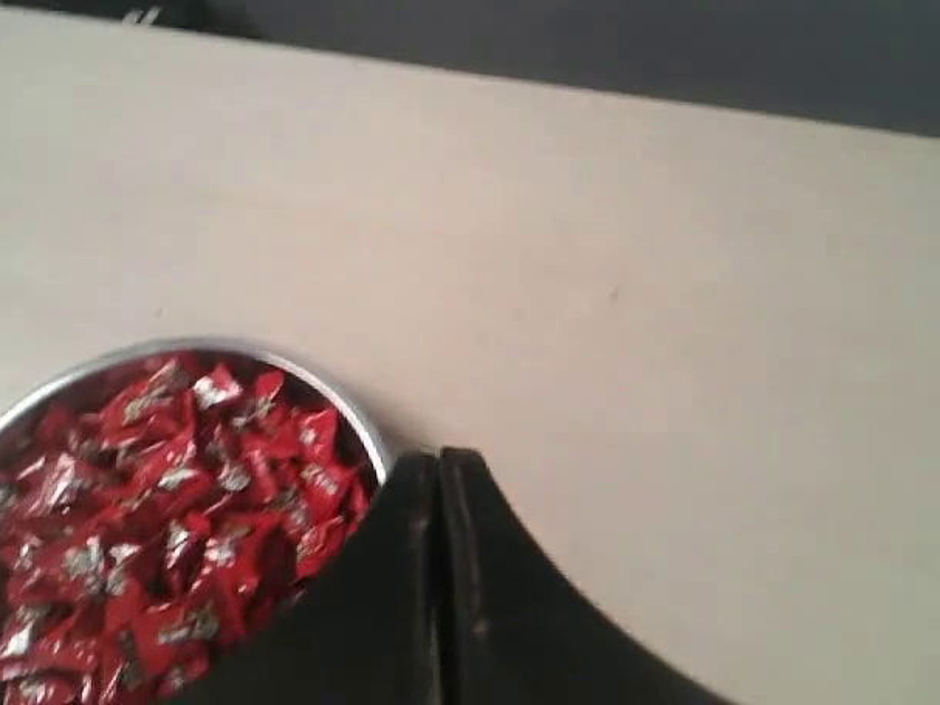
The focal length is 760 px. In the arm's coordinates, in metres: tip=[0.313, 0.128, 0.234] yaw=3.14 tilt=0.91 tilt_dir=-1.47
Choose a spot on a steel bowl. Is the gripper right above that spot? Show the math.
Steel bowl: pixel (84, 388)
Going straight down, the gripper lands at: (502, 676)
Gap right in the image ≈ -0.213 m
Gap up in the image ≈ 0.135 m
Image right, in the arm's axes = (cos(yaw), sin(yaw)) = (cos(3.14), sin(3.14)) = (-1.000, 0.002)
Image up, in the arm's axes = (-sin(yaw), cos(yaw)) = (-0.002, -1.000)
Move = gap right × image right + gap up × image up = -0.213 × (-1.000, 0.002) + 0.135 × (-0.002, -1.000) = (0.213, -0.135) m
New position = tip + move = (0.313, 0.128) + (0.213, -0.135) = (0.526, -0.007) m
Length of the move = √(0.213² + (-0.135)²) = 0.252 m
Lined up (within 0.02 m)? 0.252 ≥ 0.02, so no
